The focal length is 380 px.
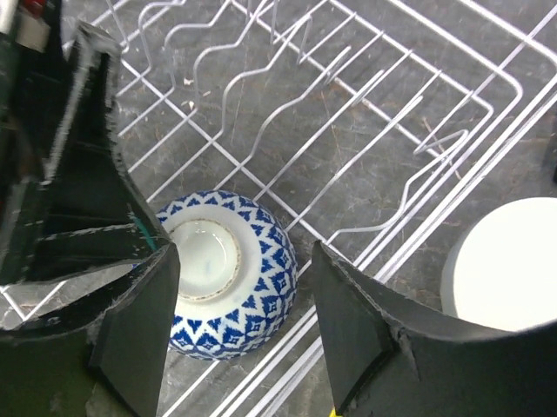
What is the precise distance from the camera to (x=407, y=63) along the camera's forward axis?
13.57 inches

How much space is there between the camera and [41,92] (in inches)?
5.82

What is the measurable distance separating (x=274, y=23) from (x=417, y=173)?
0.190 metres

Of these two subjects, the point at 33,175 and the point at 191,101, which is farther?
the point at 191,101

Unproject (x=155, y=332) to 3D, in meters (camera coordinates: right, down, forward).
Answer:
(-0.036, 0.036, 0.106)

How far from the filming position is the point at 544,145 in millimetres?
321

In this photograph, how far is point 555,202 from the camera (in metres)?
0.239

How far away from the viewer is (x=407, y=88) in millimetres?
337

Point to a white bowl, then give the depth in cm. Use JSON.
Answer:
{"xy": [535, 261], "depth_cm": 23.6}

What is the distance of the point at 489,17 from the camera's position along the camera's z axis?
13.91 inches

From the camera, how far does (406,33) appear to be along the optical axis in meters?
0.354

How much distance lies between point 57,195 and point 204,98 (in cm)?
21.7

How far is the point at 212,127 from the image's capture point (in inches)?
12.86

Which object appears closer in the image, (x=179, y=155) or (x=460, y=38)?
(x=179, y=155)

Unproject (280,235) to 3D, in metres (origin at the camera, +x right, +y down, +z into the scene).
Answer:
(0.001, 0.017, 0.236)

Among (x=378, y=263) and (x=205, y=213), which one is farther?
(x=378, y=263)

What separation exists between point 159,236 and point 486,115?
0.287 meters

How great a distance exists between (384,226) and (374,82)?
129 millimetres
